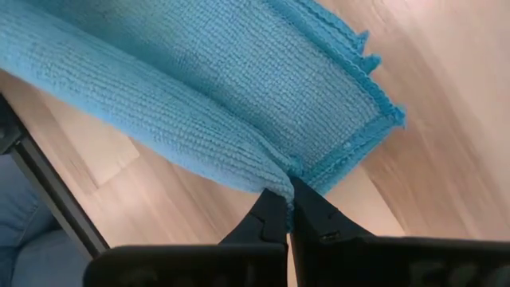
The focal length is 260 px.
The turquoise towel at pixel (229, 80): nearer than 0.94 inches to the end effector's fingertips?
Options: Yes | No
No
